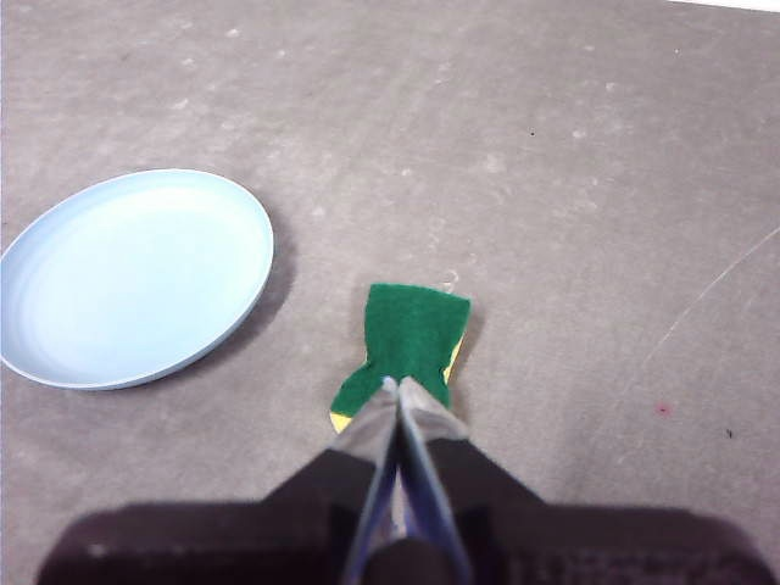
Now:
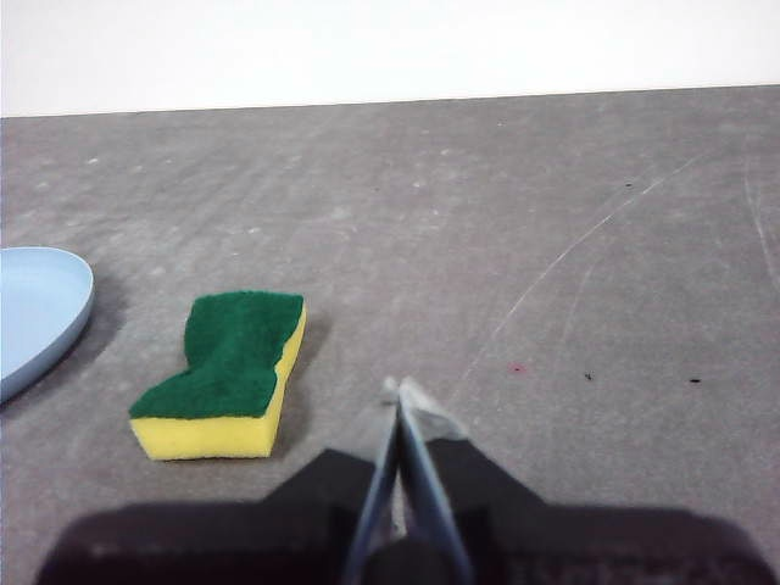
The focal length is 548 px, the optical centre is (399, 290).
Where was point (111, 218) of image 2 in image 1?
[264, 127]
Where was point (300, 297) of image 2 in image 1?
[467, 302]
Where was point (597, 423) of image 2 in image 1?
[730, 487]
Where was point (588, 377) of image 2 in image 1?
[729, 433]
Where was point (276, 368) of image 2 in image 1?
[444, 374]
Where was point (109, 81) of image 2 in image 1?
out of view
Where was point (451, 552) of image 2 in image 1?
on the gripper
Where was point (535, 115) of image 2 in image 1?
[720, 42]
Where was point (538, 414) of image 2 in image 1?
[676, 465]
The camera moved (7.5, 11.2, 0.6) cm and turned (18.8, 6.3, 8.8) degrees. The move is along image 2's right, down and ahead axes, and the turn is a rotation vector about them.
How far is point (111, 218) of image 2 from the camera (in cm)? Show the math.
Same point in image 1: (264, 127)
Lens distortion: small
Without the rotation = (264, 127) rotated by (-18.8, -6.3, -8.8) degrees = (194, 335)
Disparity in y = 335 - 218 = 117 px
Pixels from centre = 335 - 290 = 45 px
Depth = (focal length * move down - pixels from centre * move ahead) / disparity = (548 * 11.2 - 45 * 0.6) / 117 = (6137.6 - 27) / 117 = 6110.6 / 117 = 52.2 cm
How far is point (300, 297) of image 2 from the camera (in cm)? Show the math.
Same point in image 1: (467, 302)
Lens distortion: small
Without the rotation = (467, 302) rotated by (-18.8, -6.3, -8.8) degrees = (424, 482)
Disparity in y = 482 - 297 = 185 px
Pixels from centre = 482 - 290 = 192 px
Depth = (focal length * move down - pixels from centre * move ahead) / disparity = (548 * 11.2 - 192 * 0.6) / 185 = (6137.6 - 115.2) / 185 = 6022.4 / 185 = 32.6 cm
